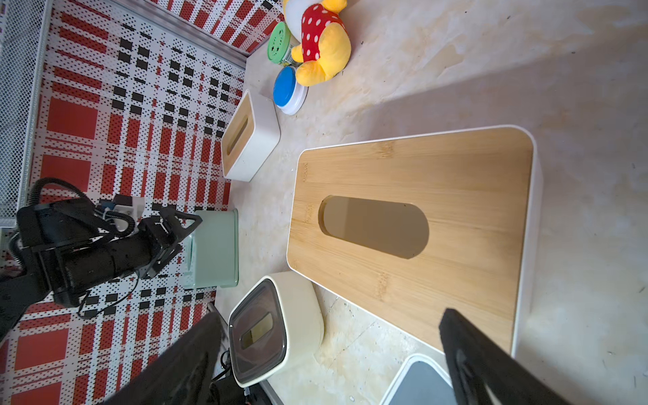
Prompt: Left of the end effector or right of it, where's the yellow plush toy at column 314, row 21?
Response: From what I can see, left.

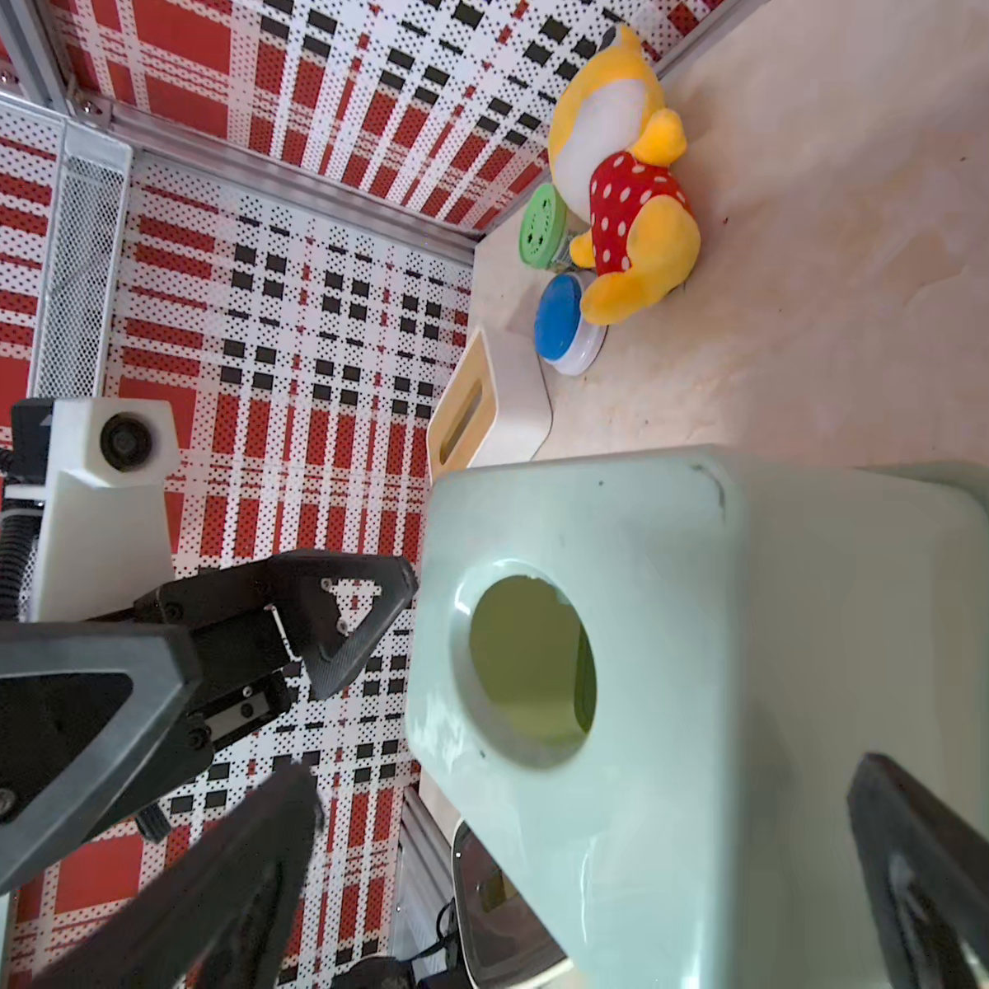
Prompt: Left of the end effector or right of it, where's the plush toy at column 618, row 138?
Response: From what I can see, right.

